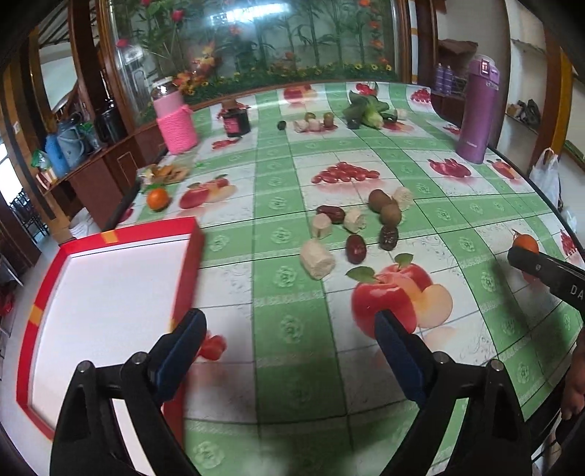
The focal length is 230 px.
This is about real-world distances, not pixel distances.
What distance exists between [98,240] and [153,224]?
105 millimetres

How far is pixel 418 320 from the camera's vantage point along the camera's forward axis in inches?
5.79

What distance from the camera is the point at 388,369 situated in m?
0.128

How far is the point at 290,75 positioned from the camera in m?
1.027

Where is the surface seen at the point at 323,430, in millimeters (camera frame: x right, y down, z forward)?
(21, 115, 107)

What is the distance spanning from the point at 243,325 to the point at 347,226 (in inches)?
5.12

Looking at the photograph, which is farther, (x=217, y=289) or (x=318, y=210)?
(x=318, y=210)

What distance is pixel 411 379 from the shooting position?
6.3cm

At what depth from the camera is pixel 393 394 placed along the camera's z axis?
0.115 m

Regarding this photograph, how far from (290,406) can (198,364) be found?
0.075 metres

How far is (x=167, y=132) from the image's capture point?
0.393 metres

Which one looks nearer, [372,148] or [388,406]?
[388,406]

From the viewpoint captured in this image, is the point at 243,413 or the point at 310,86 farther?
the point at 310,86

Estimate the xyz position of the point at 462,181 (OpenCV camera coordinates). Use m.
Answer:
(0.266, -0.102, 0.262)

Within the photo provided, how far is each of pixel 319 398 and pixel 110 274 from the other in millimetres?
252

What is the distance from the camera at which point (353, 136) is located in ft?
1.243

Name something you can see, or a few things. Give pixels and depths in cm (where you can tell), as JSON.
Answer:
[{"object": "red box", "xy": [110, 238], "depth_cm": 21.7}, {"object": "dark jar", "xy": [236, 119], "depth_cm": 41.8}, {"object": "pink knitted jar", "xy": [176, 123], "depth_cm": 38.4}, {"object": "purple flask", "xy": [477, 110]}]

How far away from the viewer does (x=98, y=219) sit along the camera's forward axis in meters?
1.223
